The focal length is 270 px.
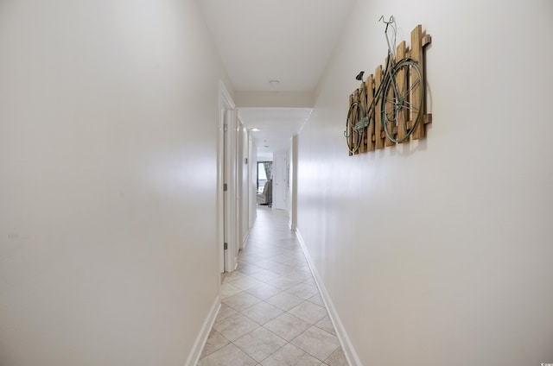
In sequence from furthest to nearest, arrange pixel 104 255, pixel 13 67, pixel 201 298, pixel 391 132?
1. pixel 201 298
2. pixel 391 132
3. pixel 104 255
4. pixel 13 67

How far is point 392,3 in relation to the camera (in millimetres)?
1195

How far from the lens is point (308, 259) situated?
3.93 meters

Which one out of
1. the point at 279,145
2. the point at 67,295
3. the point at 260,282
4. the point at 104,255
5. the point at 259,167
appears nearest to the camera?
the point at 67,295

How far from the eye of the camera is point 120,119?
2.91 feet

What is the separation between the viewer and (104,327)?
0.81 metres

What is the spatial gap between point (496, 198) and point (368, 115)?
2.96 ft

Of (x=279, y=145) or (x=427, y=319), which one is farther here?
(x=279, y=145)

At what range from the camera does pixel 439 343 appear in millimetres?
840

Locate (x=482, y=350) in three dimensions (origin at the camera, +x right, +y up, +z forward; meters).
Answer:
(0.52, -0.42, 0.67)

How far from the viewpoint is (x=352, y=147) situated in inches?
68.8

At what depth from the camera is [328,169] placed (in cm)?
258

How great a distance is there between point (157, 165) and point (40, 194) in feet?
2.02

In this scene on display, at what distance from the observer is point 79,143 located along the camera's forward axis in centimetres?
69

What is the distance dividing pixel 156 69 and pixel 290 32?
143cm

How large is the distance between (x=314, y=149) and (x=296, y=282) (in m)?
1.69

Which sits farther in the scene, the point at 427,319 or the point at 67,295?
the point at 427,319

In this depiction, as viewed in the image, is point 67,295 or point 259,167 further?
point 259,167

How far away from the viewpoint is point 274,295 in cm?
283

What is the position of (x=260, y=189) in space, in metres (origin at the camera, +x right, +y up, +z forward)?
(-0.92, -0.37, 15.30)

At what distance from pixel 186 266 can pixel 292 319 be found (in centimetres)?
123

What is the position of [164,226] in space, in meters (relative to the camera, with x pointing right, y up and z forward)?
(-0.54, -0.21, 1.28)

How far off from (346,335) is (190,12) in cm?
241
